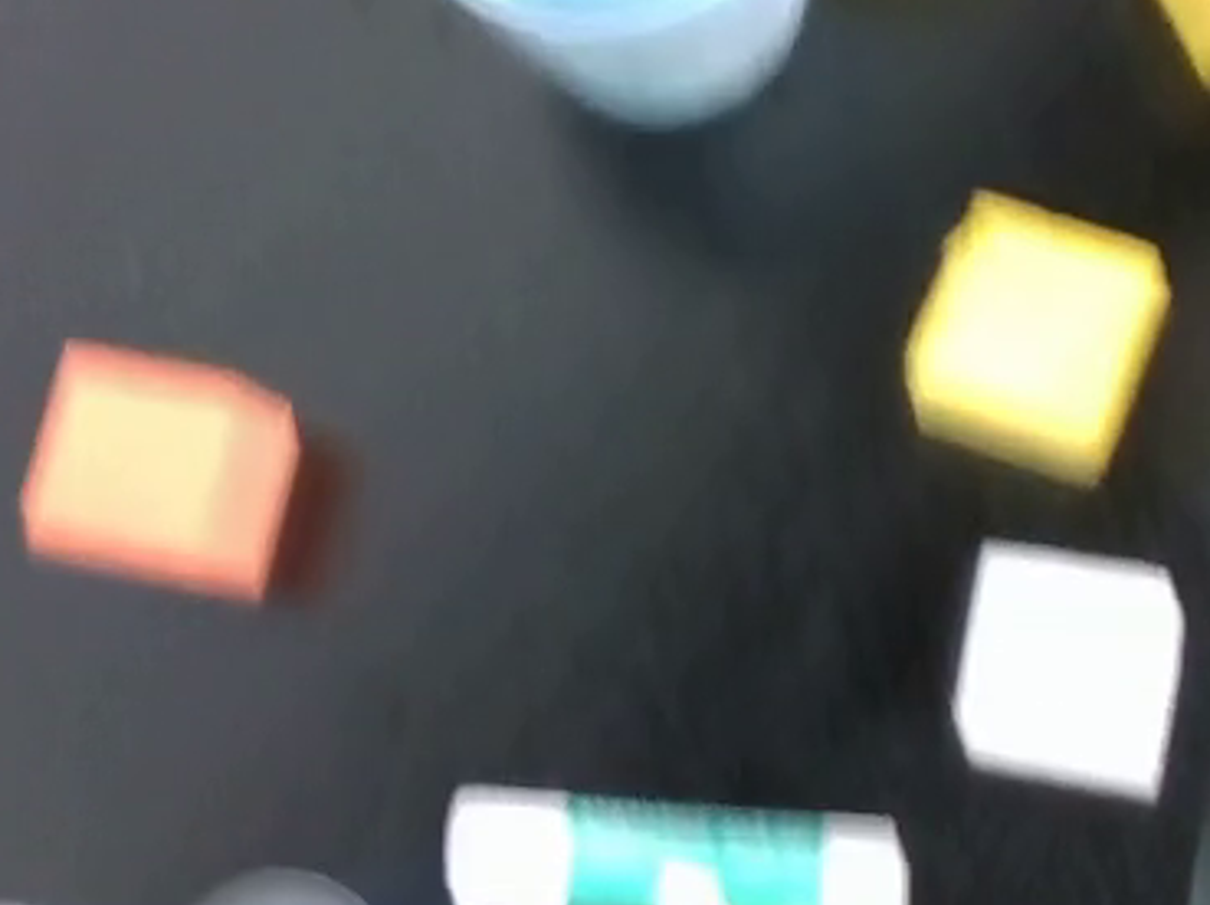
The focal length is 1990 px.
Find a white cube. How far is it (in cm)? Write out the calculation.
Position in the image: (1070, 677)
Endpoints: (962, 652), (1178, 689)
Apparent size = √((1178 - 962)² + (689 - 652)²) = 219 px
Real size ≈ 3.8 cm
Depth = focal length · real size / apparent size = 1990 · 3.8 / 219 = 34.5 cm
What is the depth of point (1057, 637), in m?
0.359
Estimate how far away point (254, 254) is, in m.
0.440
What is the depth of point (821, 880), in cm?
36.4
